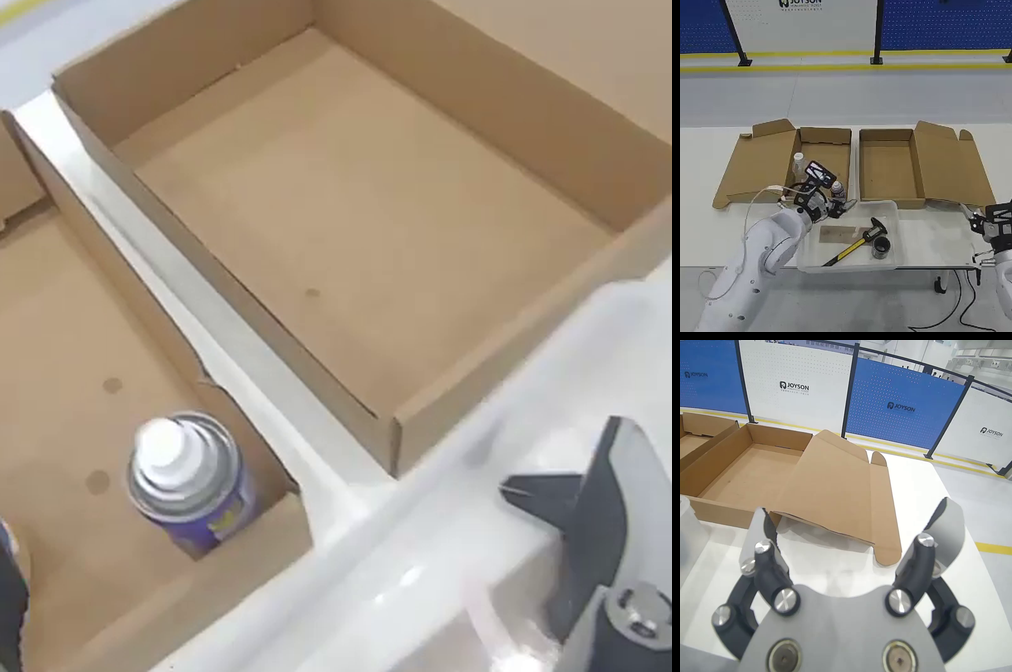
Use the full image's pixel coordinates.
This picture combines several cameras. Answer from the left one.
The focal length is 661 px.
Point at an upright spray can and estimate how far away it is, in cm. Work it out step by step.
Location: (188, 475)
Opposite edges: (141, 514), (238, 443)
Size in pixels = √((238 − 141)² + (514 − 443)²) = 120 px
Actual size ≈ 4.3 cm
Depth = focal length × actual size ÷ size in pixels = 661 × 4.3 ÷ 120 = 23.7 cm
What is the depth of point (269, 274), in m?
0.40
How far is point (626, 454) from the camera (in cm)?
11.0
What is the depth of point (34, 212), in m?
0.44
